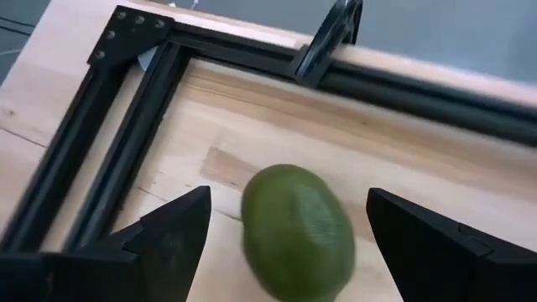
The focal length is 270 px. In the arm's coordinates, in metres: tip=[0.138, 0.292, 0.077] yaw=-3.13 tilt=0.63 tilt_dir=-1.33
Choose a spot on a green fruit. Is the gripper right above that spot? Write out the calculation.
Green fruit: pixel (297, 217)
Going straight down, the gripper lands at: (301, 208)
Error right in the image ≈ -0.003 m
Error up in the image ≈ -0.005 m
Image right, in the arm's axes = (cos(yaw), sin(yaw)) = (cos(-3.13), sin(-3.13)) = (-1.000, -0.012)
Image up, in the arm's axes = (-sin(yaw), cos(yaw)) = (0.012, -1.000)
Move = error right · image right + error up · image up = -0.003 · (-1.000, -0.012) + (-0.005) · (0.012, -1.000) = (0.003, 0.005) m
New position = tip + move = (0.138, 0.292) + (0.003, 0.005) = (0.141, 0.297) m
Distance to move = √(0.003² + 0.005²) = 0.006 m
Lined up (within 0.02 m)? 0.006 < 0.02, so yes
